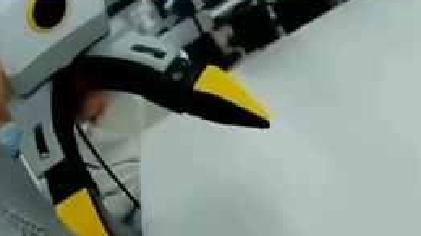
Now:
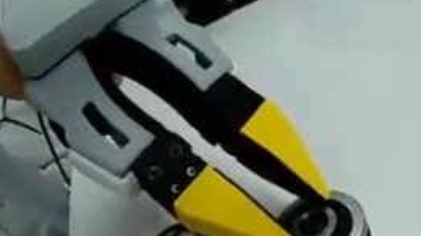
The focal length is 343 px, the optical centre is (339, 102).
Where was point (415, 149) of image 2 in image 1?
out of view
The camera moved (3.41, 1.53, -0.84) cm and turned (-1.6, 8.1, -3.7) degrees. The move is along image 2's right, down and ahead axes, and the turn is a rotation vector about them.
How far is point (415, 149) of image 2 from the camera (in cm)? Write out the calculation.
Match in image 1: out of view, so can't triangulate
Depth ≈ 18.5 cm
